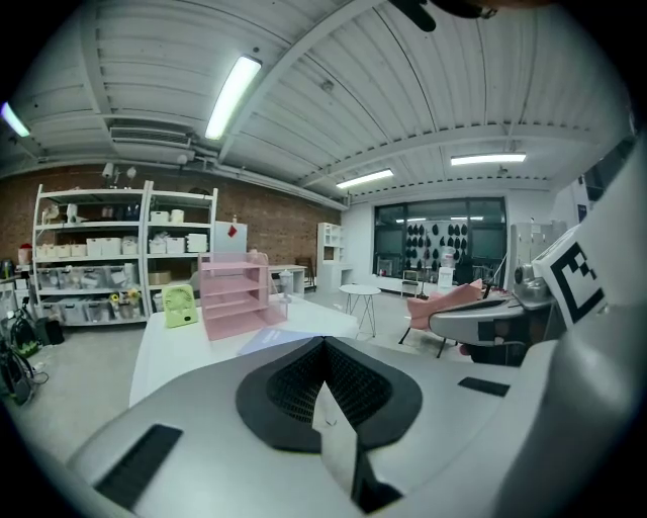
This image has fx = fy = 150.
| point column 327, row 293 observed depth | 13 ft |
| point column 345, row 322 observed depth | 2 ft |
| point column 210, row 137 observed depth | 4 ft |
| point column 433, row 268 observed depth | 11 ft |
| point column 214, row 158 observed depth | 6 ft |
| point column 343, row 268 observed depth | 14 ft |
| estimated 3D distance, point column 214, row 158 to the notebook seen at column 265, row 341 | 10 ft |
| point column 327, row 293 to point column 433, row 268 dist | 9 ft |
